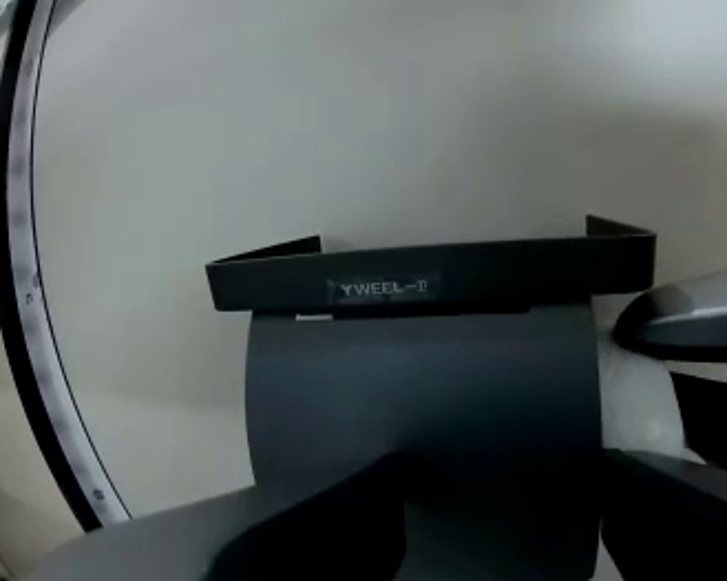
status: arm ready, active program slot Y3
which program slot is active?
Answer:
slot Y3
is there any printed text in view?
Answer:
yes, there is
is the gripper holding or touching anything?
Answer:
it seems to be at the dark grey object with the bracket-like top, but it's hard to tell if it's actually gripping it.
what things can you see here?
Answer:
a dark labeled bracket-like object, gripper fingers, a pale surface, a curved light-colored strip
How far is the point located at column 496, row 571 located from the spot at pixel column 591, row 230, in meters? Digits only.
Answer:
0.170
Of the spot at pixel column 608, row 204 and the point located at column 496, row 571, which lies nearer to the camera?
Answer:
point located at column 496, row 571
